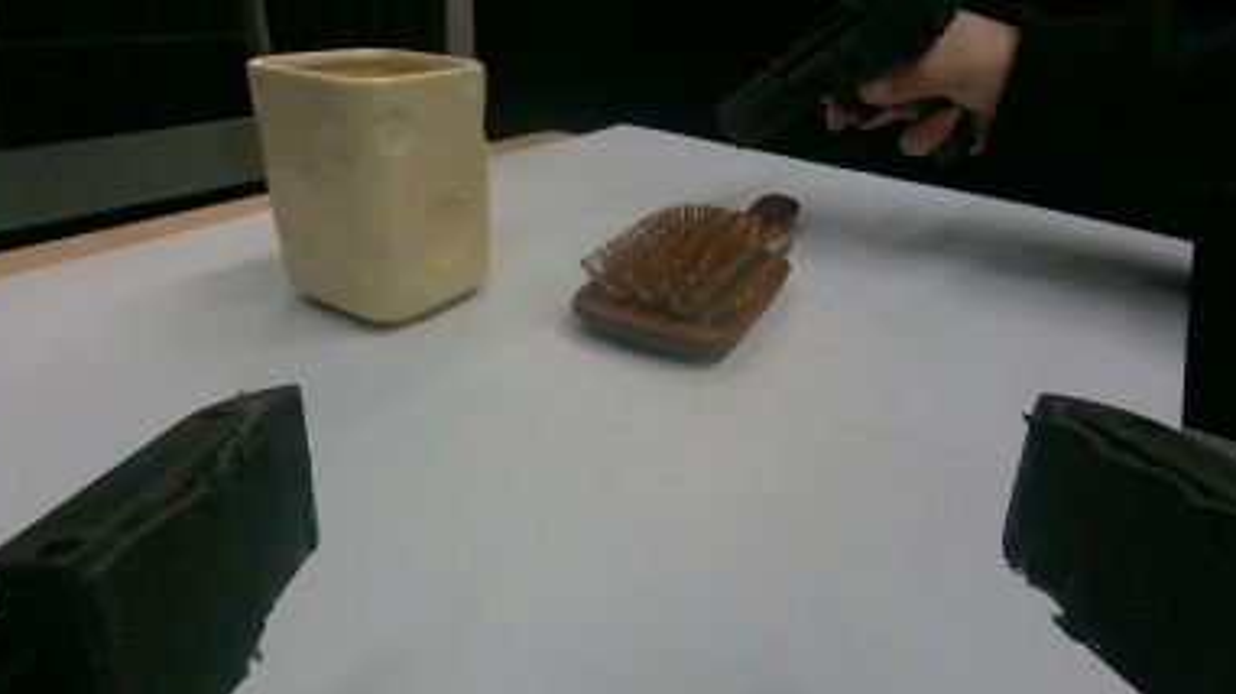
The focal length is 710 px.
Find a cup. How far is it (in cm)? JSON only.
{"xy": [368, 111], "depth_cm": 27.7}
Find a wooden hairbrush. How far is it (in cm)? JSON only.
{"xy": [686, 274], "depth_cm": 32.8}
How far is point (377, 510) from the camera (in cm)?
22.9
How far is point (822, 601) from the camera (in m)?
0.205
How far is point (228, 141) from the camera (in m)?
1.640
